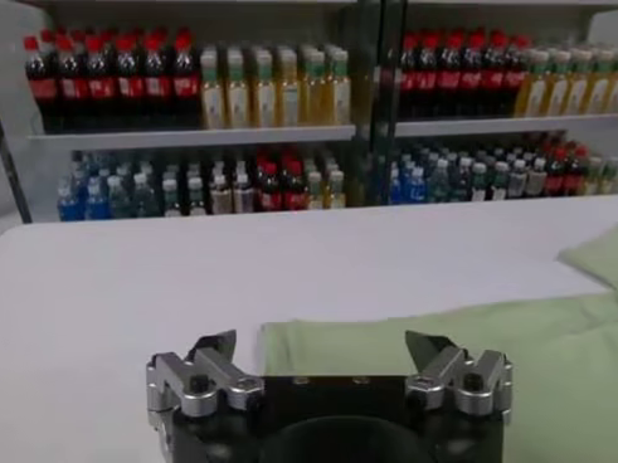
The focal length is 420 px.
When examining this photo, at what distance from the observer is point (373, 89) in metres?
1.098

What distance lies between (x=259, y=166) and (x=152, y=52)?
0.425m

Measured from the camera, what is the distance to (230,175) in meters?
1.288

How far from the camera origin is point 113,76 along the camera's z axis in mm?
1058

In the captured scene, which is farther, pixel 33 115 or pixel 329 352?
pixel 33 115

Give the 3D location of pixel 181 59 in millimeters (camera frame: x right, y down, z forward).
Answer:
(-336, -452, 1075)

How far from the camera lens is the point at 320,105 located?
1204mm

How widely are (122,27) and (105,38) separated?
222 mm

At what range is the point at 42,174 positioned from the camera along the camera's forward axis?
3.712ft

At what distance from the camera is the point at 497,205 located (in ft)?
1.875

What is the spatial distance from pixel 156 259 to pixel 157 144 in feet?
2.582

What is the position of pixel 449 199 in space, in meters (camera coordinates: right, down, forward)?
(0.473, -0.108, 1.401)

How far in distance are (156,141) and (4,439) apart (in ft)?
3.156

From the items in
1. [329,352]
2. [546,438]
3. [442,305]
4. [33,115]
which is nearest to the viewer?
[546,438]

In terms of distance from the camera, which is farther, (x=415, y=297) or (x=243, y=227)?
(x=243, y=227)

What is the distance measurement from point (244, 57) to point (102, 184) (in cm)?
55.1

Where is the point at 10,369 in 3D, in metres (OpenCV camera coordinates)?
(-0.232, 0.107, 0.311)

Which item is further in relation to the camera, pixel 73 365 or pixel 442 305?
pixel 442 305

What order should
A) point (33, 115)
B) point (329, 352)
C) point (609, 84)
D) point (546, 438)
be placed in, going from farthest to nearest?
point (609, 84), point (33, 115), point (329, 352), point (546, 438)

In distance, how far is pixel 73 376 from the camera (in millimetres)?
308

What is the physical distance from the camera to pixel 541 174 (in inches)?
55.35

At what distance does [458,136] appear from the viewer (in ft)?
5.077

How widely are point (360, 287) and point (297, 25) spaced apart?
1195 millimetres
